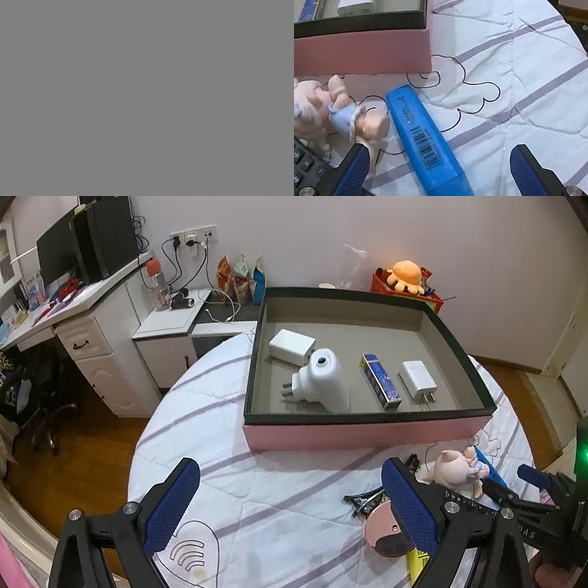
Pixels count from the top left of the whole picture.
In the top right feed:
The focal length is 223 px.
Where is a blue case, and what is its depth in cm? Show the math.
Location: (432, 157)
Edge pixels: (413, 169), (450, 149)
Size in the image = √((450 − 413)² + (169 − 149)²) = 42 px
Actual size ≈ 2.5 cm
Distance from the camera = focal length × actual size / size in the image = 223 × 2.5 / 42 = 13.3 cm
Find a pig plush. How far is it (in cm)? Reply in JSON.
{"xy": [316, 110], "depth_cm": 11.9}
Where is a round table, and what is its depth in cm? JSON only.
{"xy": [533, 59], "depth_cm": 17.8}
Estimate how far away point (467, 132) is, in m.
0.147
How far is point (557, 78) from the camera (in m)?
0.169
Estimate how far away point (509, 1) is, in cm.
21.9
